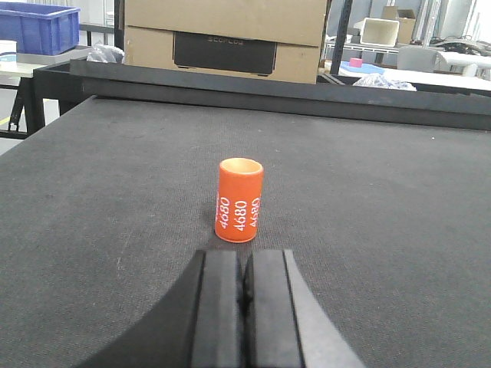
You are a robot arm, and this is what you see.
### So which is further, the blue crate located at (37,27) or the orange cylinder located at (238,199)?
blue crate

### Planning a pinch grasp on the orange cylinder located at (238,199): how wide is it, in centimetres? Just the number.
4.6

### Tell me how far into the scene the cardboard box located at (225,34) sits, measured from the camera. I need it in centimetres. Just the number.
86.9

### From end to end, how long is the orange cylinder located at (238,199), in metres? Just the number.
0.089

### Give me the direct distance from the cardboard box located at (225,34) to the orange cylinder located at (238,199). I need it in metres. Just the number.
0.597

